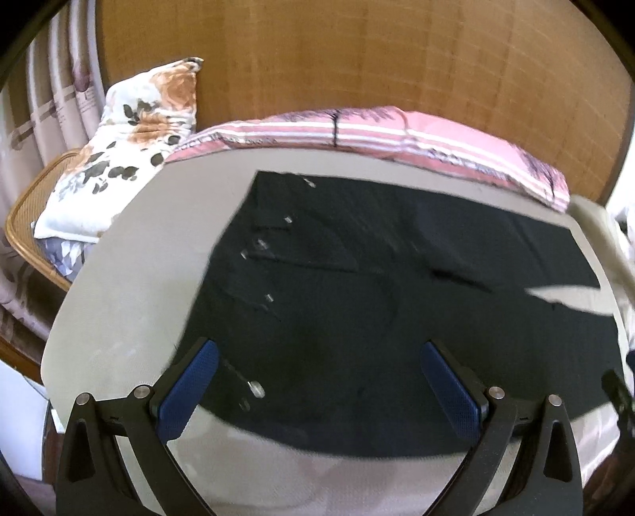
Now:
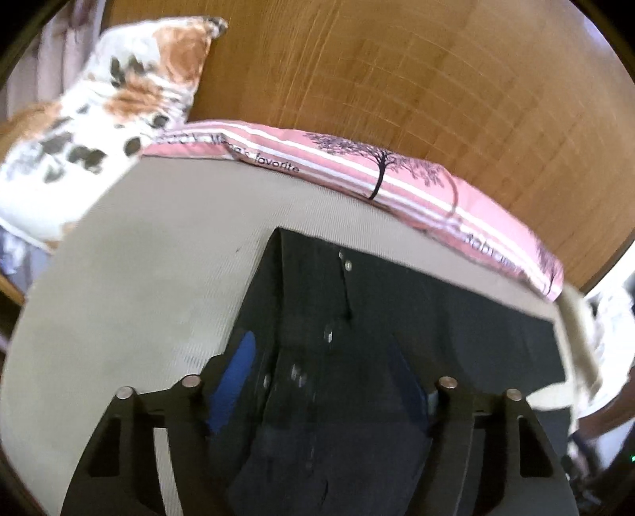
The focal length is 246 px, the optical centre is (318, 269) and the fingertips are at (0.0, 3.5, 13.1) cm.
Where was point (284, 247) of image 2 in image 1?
[260, 181]
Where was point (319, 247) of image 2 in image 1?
[287, 177]
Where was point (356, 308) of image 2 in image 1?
[322, 212]
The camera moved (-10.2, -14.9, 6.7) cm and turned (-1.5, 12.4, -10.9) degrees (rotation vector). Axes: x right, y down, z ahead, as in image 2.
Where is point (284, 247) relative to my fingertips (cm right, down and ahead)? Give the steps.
Match in image 1: (260, 181)
Lens distortion: too large to triangulate
Depth by eye ~ 28.0 cm
Right of the camera = (x - centre x) * depth / focal length = (284 - 318) * 28.0 / 246 = -3.9 cm
Down from the camera = (y - centre y) * depth / focal length = (247 - 269) * 28.0 / 246 = -2.5 cm
Offset = (right, down, depth) - fingertips = (-3.9, -2.5, 28.0) - (0.0, 3.5, 13.1) = (-3.9, -6.0, 14.9) cm
Would closing now pinch that exact spot? no
